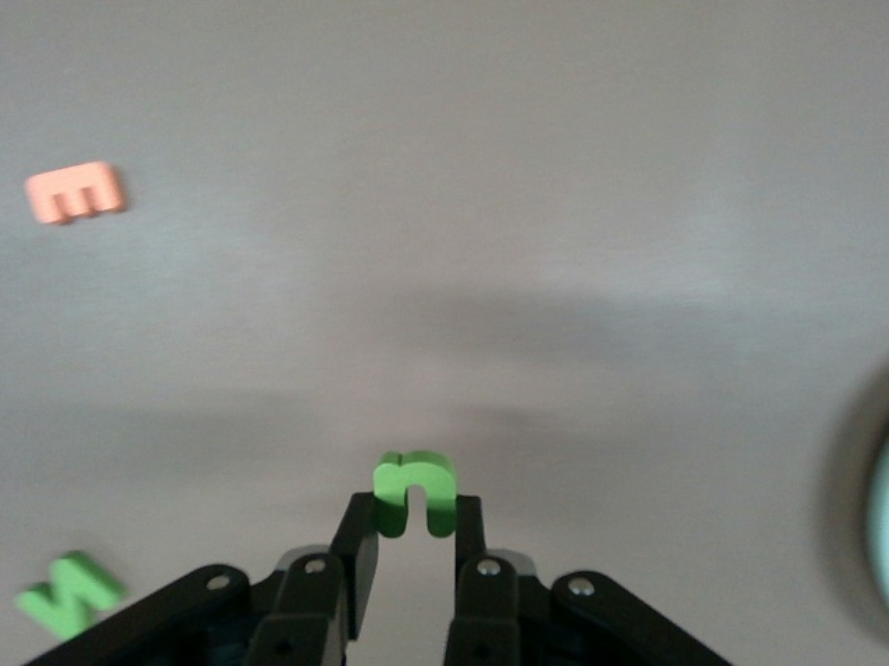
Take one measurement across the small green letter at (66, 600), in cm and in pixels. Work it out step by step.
Actual span ≈ 3.6 cm
Opposite edges: (42, 623), (100, 568)
Apparent span = √((100 - 42)² + (623 - 568)²) = 80 px
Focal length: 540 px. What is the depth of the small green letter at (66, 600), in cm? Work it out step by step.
Depth = focal length × actual span / apparent span = 540 × 3.6 / 80 = 24.3 cm
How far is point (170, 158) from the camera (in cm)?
23.2
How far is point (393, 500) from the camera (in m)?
0.150
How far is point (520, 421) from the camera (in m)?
0.264
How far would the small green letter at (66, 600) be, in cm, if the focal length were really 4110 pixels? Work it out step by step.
Depth = focal length × actual span / apparent span = 4110 × 3.6 / 80 = 184.9 cm
